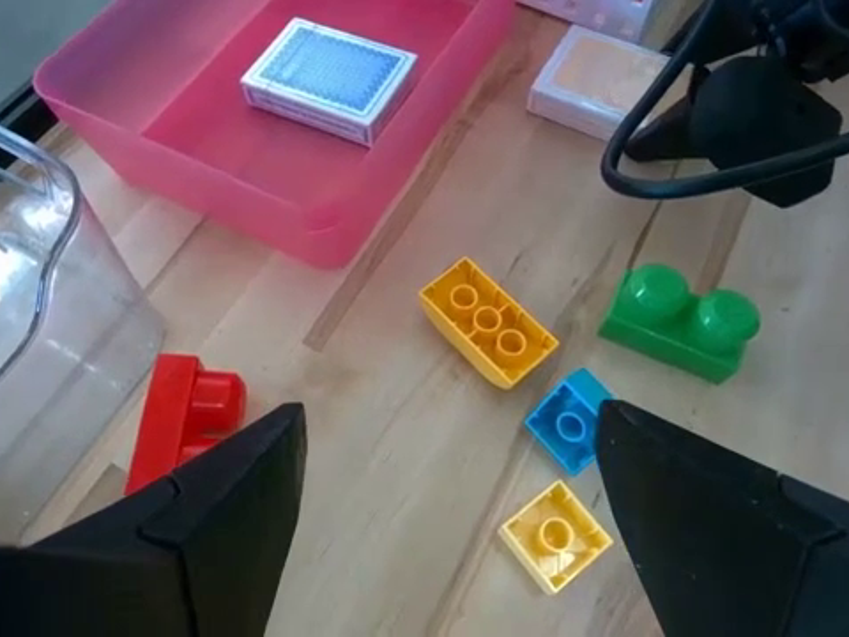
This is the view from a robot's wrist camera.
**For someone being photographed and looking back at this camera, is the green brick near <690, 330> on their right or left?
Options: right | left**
left

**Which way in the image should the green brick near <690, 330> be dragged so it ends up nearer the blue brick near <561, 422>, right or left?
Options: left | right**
left

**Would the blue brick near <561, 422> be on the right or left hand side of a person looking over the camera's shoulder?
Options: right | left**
right

